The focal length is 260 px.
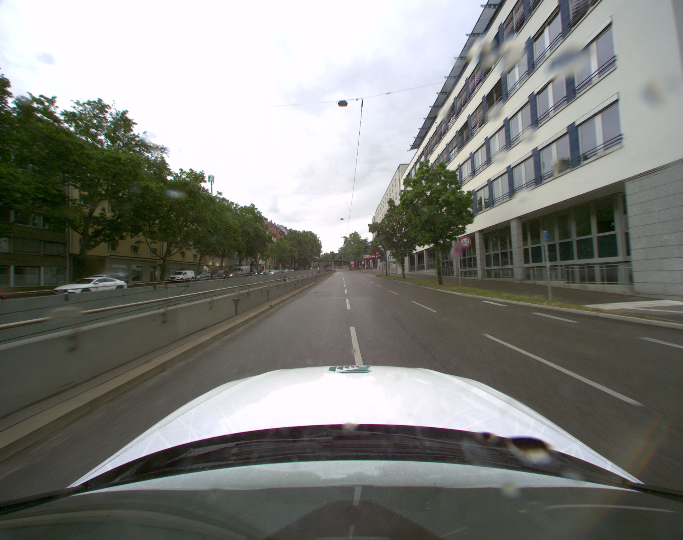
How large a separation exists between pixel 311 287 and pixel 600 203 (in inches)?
840

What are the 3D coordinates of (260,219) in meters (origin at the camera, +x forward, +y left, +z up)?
(67.26, 22.66, 12.64)

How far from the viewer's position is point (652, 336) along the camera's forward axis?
5.46 meters

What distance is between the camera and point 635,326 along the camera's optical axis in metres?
6.25

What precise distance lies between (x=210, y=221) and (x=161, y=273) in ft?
36.3

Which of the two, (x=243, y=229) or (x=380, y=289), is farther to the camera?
(x=243, y=229)

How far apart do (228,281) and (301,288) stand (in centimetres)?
1286

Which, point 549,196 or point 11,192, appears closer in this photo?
point 549,196

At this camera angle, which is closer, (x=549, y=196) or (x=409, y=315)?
(x=409, y=315)

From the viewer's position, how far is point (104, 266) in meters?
36.7

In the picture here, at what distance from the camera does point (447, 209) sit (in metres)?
17.2

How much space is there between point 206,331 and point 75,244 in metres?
41.6

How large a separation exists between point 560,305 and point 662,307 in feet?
10.4

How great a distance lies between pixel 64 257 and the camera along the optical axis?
31.7m

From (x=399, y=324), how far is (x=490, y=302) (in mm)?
6170

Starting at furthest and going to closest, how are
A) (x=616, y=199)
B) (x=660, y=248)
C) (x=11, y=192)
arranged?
1. (x=11, y=192)
2. (x=616, y=199)
3. (x=660, y=248)

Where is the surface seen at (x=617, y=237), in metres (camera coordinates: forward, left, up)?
(13.43, -14.25, 1.62)

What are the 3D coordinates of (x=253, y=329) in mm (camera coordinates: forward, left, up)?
(6549, 2379, -1552)

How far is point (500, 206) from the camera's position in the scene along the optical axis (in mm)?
19887

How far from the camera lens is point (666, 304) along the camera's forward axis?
29.9 feet

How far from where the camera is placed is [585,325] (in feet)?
20.9

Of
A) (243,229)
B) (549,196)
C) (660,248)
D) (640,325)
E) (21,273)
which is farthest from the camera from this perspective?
(243,229)

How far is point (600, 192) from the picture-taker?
13.3m
